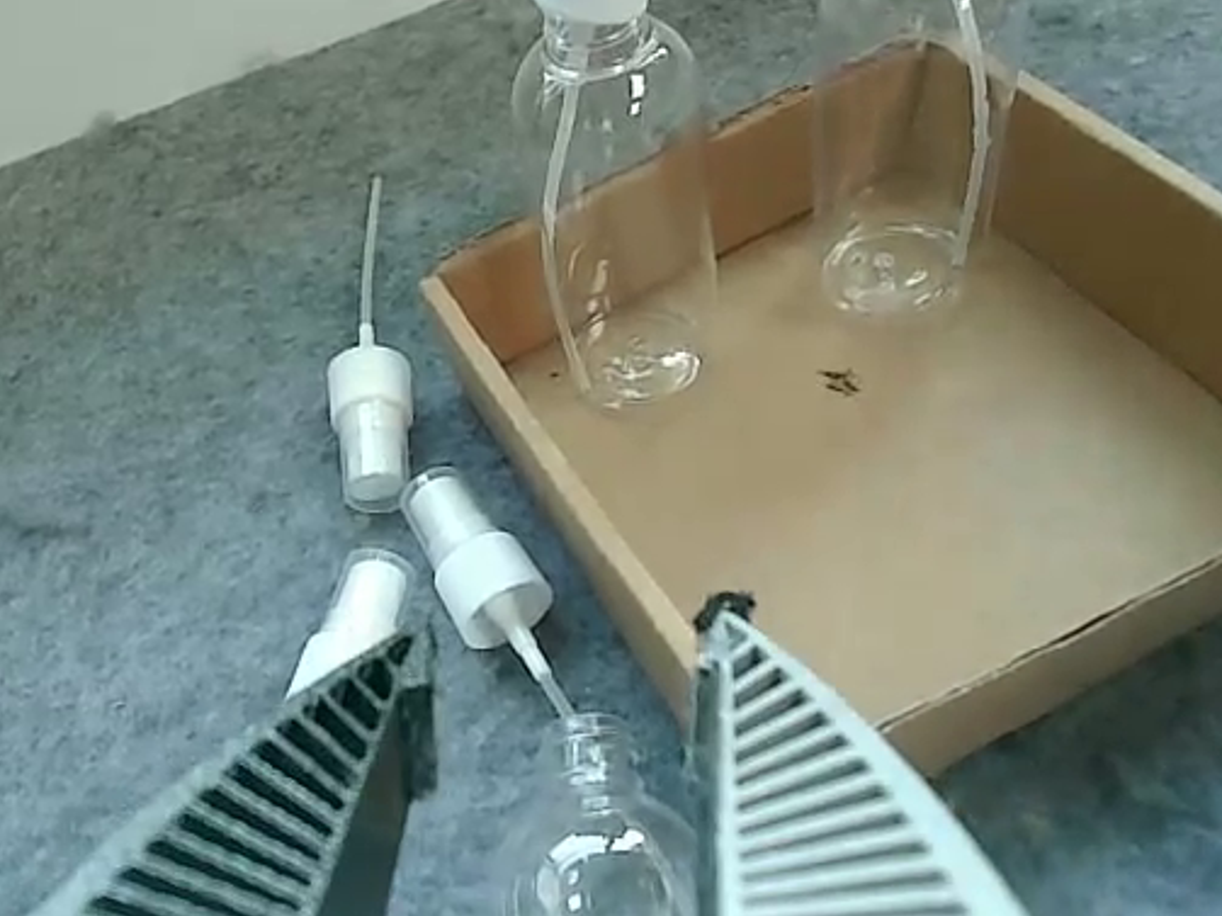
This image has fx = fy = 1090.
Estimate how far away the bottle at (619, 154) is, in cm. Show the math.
Actual size ≈ 3.7 cm
Endpoints: (528, 164), (702, 146)
Size in the image = √((702 − 528)² + (164 − 146)²) = 175 px
Distance from the camera = focal length × actual size ÷ size in the image = 1090 × 3.7 ÷ 175 = 23.0 cm
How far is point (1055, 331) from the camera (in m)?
0.270
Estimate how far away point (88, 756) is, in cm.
26.1
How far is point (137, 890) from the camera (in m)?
0.090
